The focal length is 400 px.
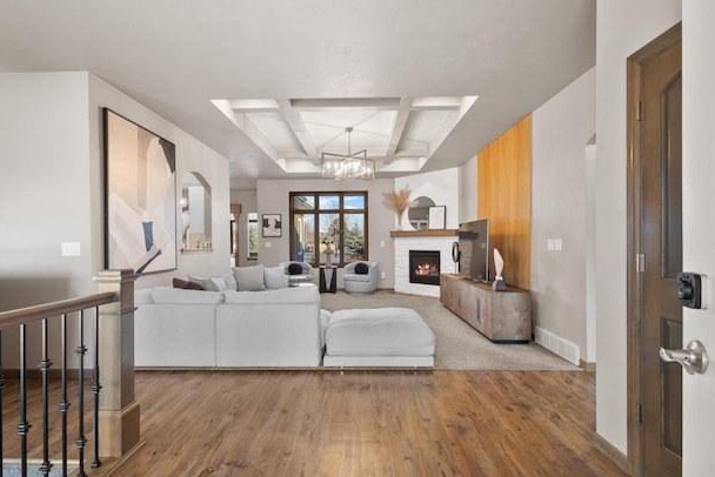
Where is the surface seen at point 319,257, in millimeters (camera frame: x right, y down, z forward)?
(-915, 466, 9566)

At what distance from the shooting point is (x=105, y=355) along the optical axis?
2.17 m

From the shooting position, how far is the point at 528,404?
2904mm

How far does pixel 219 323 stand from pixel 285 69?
2318 mm

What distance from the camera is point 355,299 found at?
7.97 m

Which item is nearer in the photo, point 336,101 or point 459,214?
point 336,101

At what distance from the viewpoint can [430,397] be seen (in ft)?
9.82

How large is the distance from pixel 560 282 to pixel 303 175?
5.99 meters

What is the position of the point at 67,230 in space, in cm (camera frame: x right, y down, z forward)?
(-254, -7, 348)

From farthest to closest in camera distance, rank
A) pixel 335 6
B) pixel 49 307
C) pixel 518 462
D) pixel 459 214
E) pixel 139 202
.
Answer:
pixel 459 214 → pixel 139 202 → pixel 335 6 → pixel 518 462 → pixel 49 307

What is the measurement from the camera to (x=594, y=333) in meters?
3.69

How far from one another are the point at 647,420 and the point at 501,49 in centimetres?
262

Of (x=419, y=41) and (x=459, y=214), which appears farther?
(x=459, y=214)

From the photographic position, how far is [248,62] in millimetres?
3287

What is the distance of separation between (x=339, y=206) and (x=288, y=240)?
4.76 ft

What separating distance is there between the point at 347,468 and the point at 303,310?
167 centimetres

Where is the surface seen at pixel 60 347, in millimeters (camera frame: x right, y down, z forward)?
(-2614, 958, 3492)

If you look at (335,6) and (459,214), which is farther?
(459,214)

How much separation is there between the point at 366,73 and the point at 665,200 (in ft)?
8.12

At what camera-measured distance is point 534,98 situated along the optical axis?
13.7ft

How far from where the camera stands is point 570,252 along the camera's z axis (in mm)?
3935

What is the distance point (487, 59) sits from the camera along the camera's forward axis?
10.7ft

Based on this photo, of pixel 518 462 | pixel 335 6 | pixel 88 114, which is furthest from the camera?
pixel 88 114
